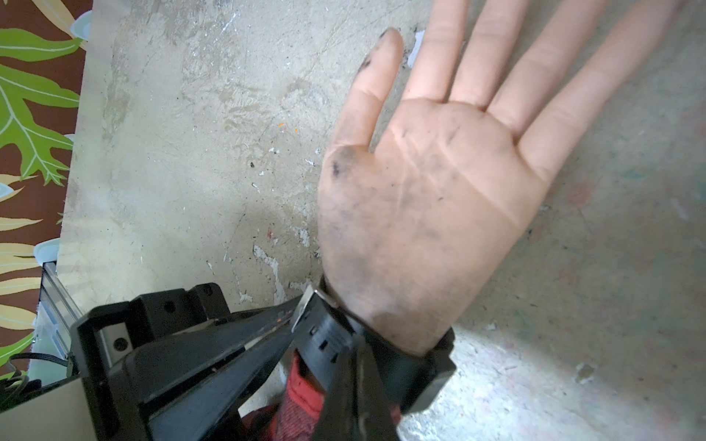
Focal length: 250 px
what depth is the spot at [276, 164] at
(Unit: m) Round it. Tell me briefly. In camera coordinates, the spot at [276, 164] has a depth of 0.20 meters.
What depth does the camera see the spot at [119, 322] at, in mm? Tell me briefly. From the viewpoint of this photo, the spot at [119, 322] is 126 millimeters away.
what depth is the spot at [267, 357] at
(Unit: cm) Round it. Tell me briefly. The spot at [267, 357] appears at a camera distance of 11 centimeters.
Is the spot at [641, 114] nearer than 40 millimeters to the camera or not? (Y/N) N.
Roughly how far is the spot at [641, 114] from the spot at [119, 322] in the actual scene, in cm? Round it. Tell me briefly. The real-world distance between the spot at [641, 114] and the spot at [119, 322] is approximately 26 centimeters.
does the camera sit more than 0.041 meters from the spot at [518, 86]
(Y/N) Y.
